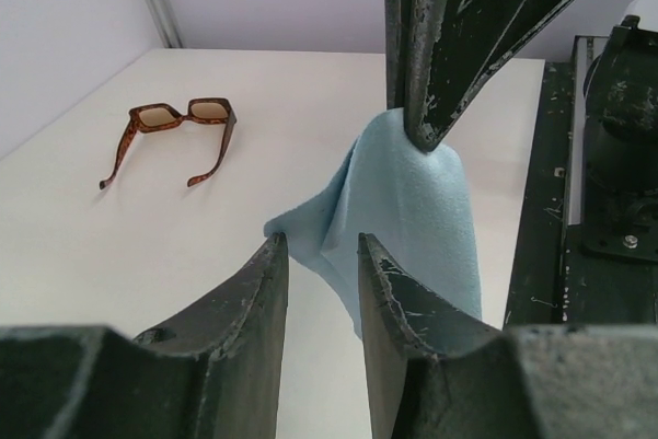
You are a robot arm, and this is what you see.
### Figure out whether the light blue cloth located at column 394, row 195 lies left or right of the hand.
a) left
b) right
b

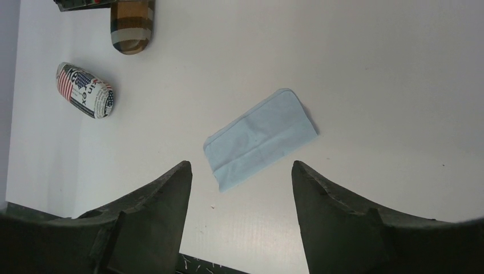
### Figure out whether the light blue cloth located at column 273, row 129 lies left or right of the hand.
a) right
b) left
a

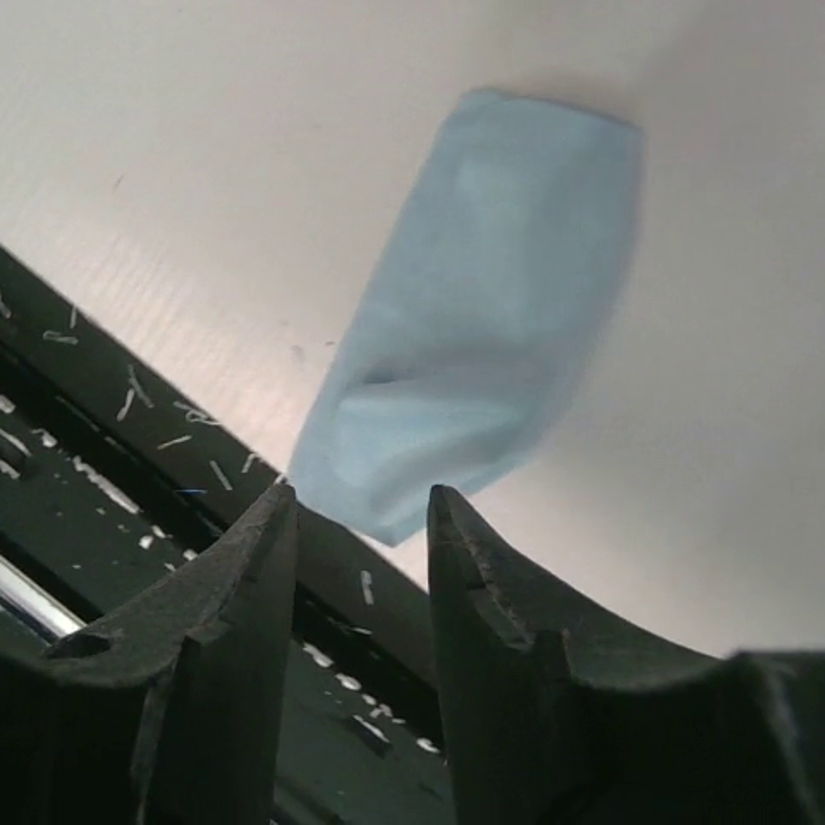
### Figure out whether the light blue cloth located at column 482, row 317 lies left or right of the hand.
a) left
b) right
b

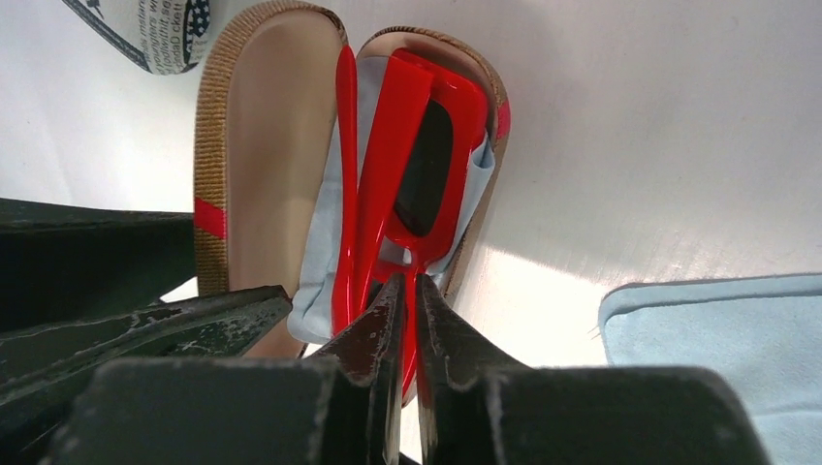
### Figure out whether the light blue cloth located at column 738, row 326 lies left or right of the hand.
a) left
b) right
b

